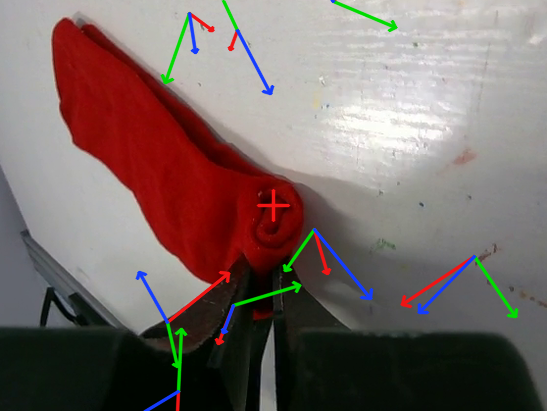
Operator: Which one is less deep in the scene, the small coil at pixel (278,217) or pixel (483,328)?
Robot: pixel (483,328)
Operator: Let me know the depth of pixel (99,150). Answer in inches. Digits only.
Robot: 9.5
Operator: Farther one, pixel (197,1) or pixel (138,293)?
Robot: pixel (138,293)
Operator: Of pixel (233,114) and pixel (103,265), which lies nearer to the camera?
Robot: pixel (233,114)
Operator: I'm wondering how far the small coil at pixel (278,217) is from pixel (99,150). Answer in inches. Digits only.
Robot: 6.0
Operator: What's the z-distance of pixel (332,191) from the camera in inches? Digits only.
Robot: 5.2
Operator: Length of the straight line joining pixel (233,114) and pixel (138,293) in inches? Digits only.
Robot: 9.0
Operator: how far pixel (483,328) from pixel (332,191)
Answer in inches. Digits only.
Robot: 2.4
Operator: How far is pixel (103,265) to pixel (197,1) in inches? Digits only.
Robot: 11.6
